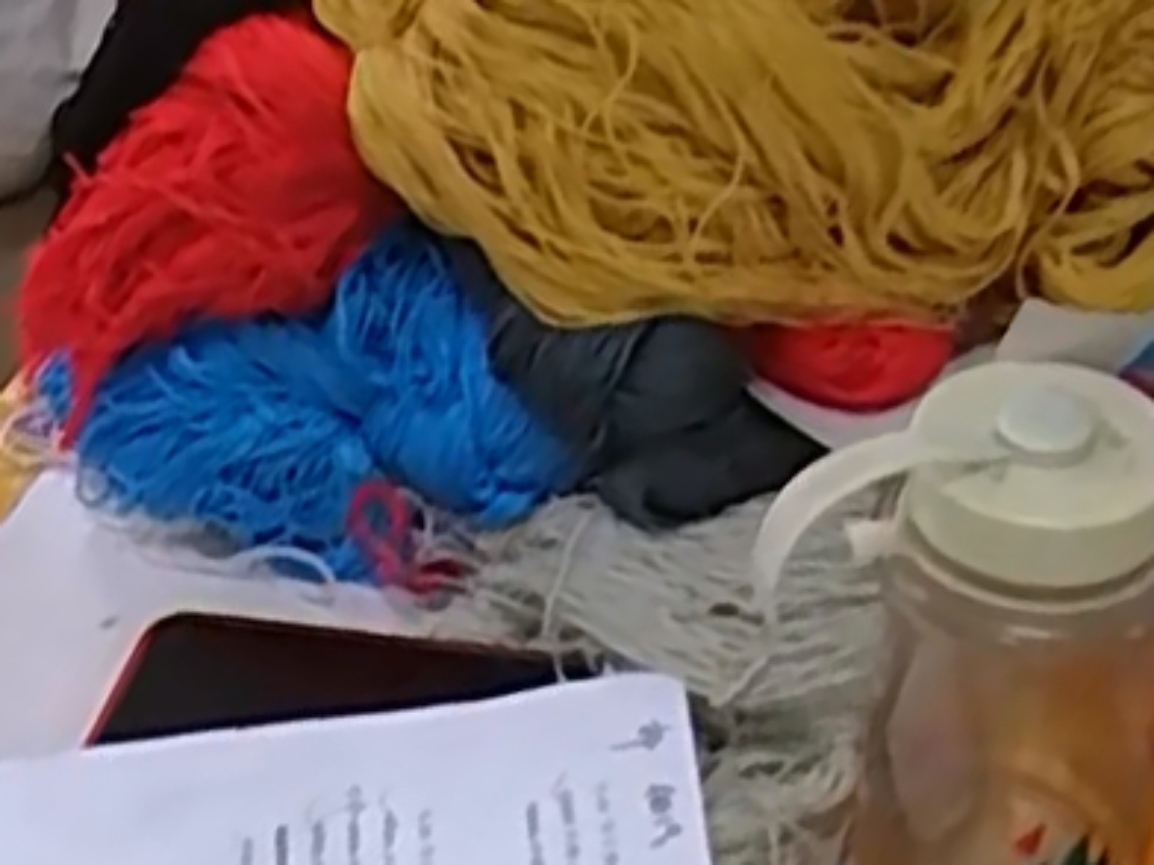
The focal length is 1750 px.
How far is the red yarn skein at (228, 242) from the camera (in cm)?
63.6
